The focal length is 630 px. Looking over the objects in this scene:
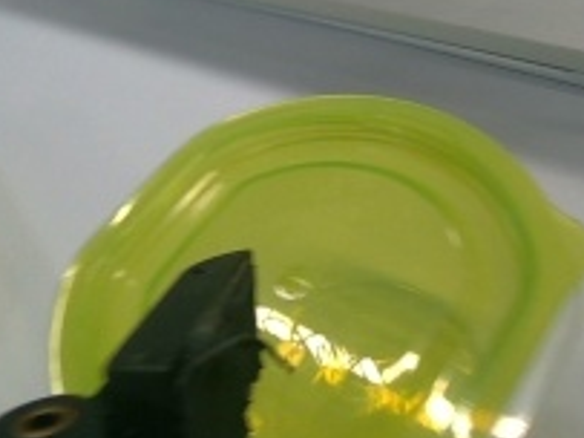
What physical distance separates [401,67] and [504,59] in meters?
0.04

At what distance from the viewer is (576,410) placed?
0.15 metres

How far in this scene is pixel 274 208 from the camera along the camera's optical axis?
18.0 cm

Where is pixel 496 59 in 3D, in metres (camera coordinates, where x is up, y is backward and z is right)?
(0.061, -0.234, 0.078)

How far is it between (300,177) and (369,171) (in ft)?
0.07

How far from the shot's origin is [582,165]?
19.9 centimetres

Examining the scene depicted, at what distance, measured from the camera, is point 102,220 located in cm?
25.5

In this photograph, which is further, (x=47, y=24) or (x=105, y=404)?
(x=47, y=24)

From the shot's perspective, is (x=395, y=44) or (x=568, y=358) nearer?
(x=568, y=358)

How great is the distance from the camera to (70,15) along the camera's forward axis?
362 millimetres

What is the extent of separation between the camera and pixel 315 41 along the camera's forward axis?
28.3cm

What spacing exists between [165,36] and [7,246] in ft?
0.41

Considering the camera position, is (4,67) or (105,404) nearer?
(105,404)

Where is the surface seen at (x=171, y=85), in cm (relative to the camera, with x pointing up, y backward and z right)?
(6.0, -29.6, -5.3)

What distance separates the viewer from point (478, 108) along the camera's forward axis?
0.750ft

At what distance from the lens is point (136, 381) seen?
6.9 centimetres

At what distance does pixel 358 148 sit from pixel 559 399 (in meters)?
0.09

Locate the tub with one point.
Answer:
(352, 304)
